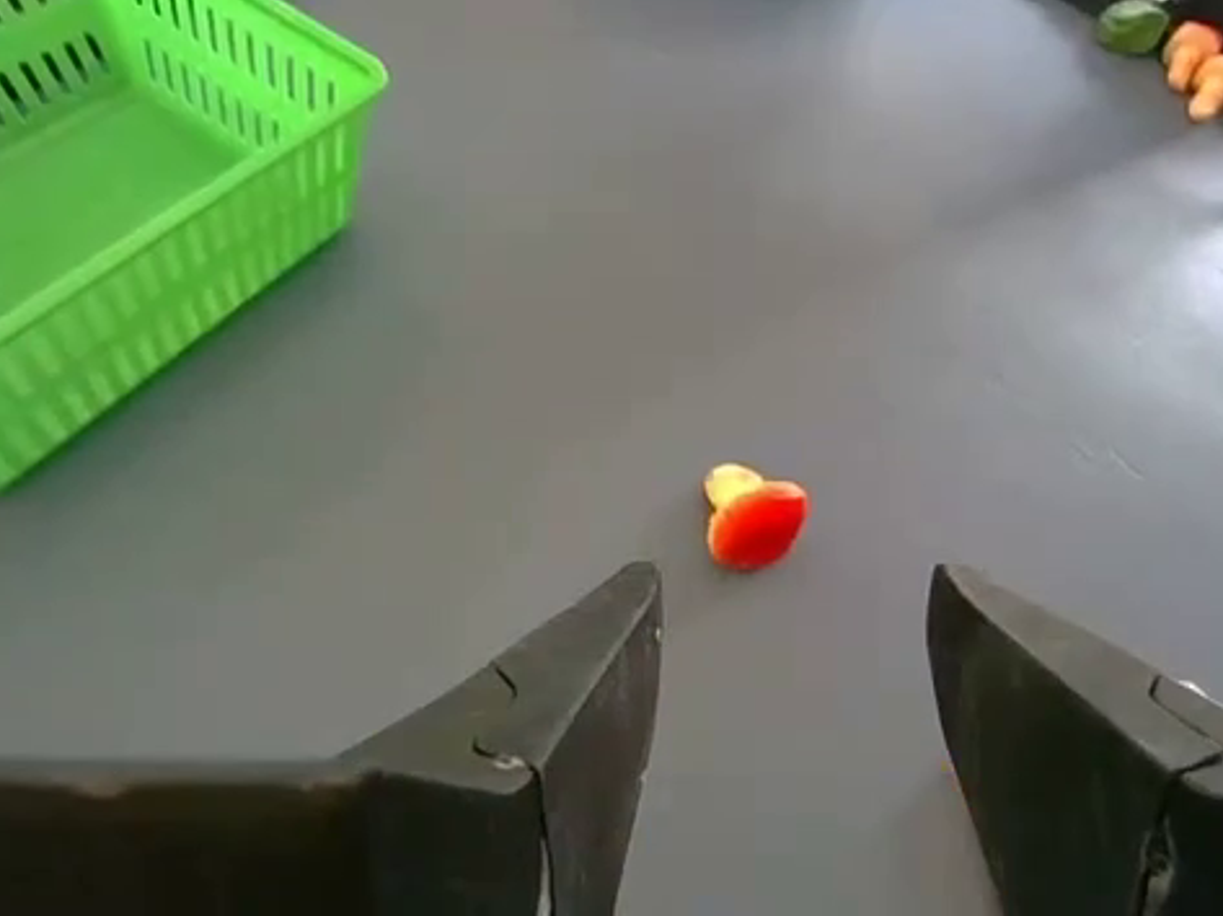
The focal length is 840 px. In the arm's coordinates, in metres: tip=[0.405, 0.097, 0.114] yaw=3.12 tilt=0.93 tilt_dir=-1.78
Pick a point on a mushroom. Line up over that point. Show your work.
Mushroom: at (761, 505)
Going straight down, the gripper lands at: (648, 785)
Error right in the picture ~ 0.024 m
Error up in the picture ~ 0.069 m
Picture right, in the arm's axes = (cos(yaw), sin(yaw)) = (cos(3.12), sin(3.12)) = (-1.000, 0.022)
Picture up, in the arm's axes = (-sin(yaw), cos(yaw)) = (-0.022, -1.000)
Move = error right * picture right + error up * picture up = 0.024 * (-1.000, 0.022) + 0.069 * (-0.022, -1.000) = (-0.026, -0.068) m
Target = tip + move = (0.405, 0.097) + (-0.026, -0.068) = (0.379, 0.029) m
Distance to move = sqrt((-0.026)**2 + (-0.068)**2) = 0.073 m
Lined up before the move (within 0.02 m)? 0.073 >= 0.02, so no
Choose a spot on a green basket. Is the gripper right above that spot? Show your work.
Green basket: at (130, 117)
Going straight down, the gripper lands at: (648, 785)
Error right in the picture ~ -0.178 m
Error up in the picture ~ 0.190 m
Picture right, in the arm's axes = (cos(yaw), sin(yaw)) = (cos(3.12), sin(3.12)) = (-1.000, 0.022)
Picture up, in the arm's axes = (-sin(yaw), cos(yaw)) = (-0.022, -1.000)
Move = error right * picture right + error up * picture up = -0.178 * (-1.000, 0.022) + 0.190 * (-0.022, -1.000) = (0.174, -0.194) m
Target = tip + move = (0.405, 0.097) + (0.174, -0.194) = (0.579, -0.097) m
Distance to move = sqrt(0.174**2 + (-0.194)**2) = 0.261 m
Lined up (within 0.02 m)? 0.261 >= 0.02, so no
